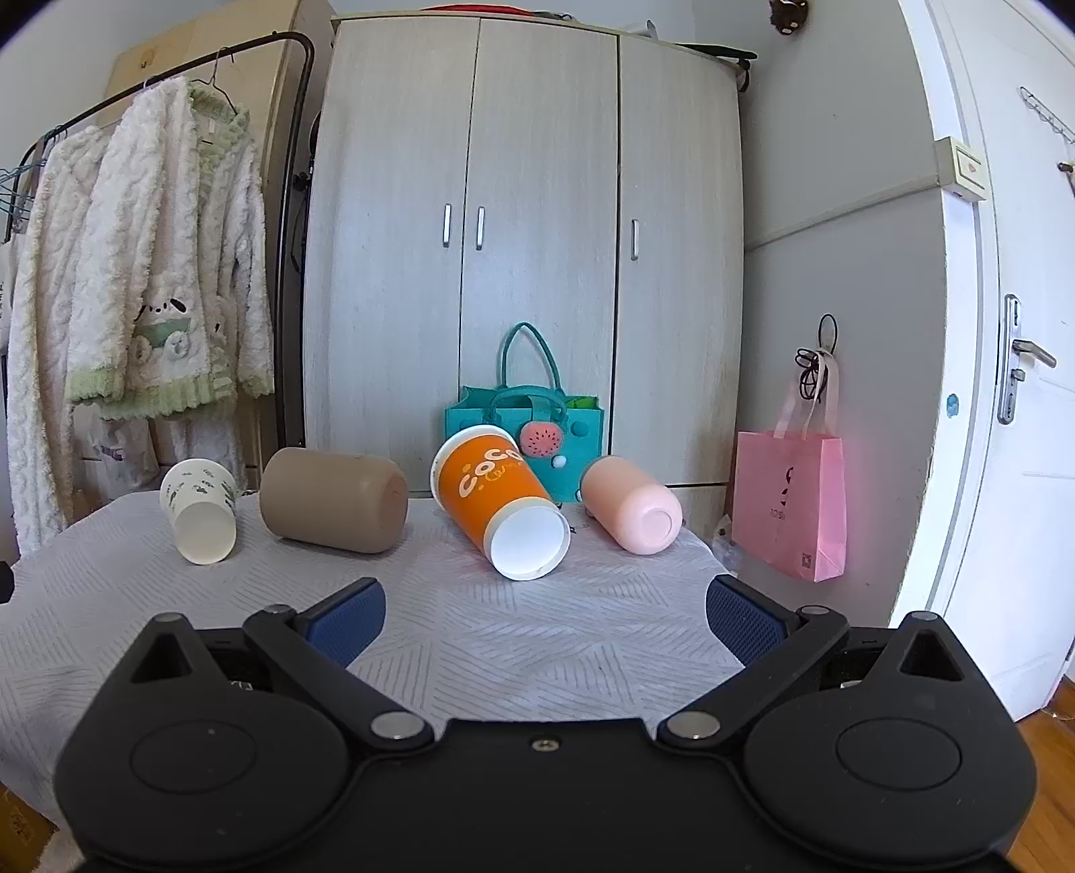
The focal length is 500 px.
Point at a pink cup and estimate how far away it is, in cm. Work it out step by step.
Pixel: (631, 504)
Edge pixels: (609, 534), (650, 477)
Size in the image = sqrt((650 - 609)**2 + (534 - 477)**2) = 70 px
Actual size ~ 5.6 cm
Distance = focal length * actual size / size in the image = 500 * 5.6 / 70 = 40.0 cm
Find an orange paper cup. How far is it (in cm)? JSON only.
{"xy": [500, 501], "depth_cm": 33.9}
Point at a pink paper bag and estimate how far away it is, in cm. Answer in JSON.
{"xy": [790, 504], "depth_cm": 87.2}
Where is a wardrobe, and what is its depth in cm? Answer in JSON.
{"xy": [530, 235], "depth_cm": 101.3}
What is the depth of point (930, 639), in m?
0.068
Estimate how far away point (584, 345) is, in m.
1.098
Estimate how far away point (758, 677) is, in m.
0.065
